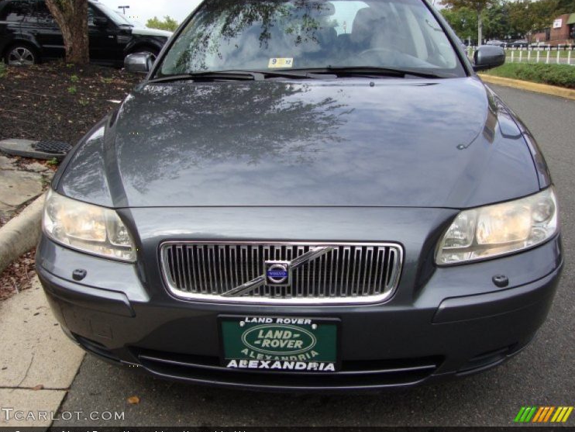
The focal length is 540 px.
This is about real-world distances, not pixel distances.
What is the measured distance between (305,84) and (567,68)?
34.7 feet

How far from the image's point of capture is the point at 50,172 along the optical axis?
4189 millimetres

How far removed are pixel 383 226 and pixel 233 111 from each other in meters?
0.95

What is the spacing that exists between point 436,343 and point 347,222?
46 centimetres

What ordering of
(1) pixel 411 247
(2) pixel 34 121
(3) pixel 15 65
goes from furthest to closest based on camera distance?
(3) pixel 15 65 → (2) pixel 34 121 → (1) pixel 411 247

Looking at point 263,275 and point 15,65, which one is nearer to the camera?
point 263,275

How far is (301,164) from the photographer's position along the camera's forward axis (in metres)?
1.83

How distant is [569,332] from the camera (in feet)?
8.06

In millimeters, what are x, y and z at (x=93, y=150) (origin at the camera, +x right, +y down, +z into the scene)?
(-761, -258, 2126)

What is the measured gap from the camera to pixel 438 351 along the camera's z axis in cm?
166

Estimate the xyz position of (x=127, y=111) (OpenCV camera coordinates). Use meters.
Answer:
(-0.71, -0.47, 2.42)

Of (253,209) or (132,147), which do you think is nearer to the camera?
(253,209)

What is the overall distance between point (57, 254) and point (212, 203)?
0.59m

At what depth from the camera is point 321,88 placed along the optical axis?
2.47 meters

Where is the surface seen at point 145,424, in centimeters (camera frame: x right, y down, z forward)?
(-51, 74, 194)

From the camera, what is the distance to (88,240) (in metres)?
1.80

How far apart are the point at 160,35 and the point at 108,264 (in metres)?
10.2

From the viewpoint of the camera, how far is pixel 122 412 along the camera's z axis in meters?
2.00

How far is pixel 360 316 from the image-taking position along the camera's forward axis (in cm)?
159

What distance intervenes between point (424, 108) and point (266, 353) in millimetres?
1213

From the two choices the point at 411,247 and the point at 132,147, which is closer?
the point at 411,247

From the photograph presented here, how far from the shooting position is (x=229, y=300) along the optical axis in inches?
64.4

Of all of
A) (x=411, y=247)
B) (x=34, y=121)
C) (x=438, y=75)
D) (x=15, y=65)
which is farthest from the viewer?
(x=15, y=65)
